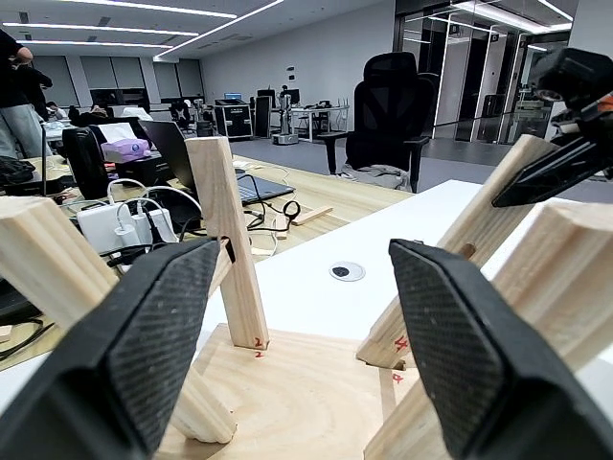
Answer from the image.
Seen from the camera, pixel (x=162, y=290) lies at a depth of 0.064 m.
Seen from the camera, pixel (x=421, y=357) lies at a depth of 0.078 m.
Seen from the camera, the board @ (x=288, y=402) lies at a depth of 0.246 m.
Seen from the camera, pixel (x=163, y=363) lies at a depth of 0.065 m.
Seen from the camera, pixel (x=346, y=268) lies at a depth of 0.508 m.
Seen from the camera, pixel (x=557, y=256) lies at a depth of 0.075 m.
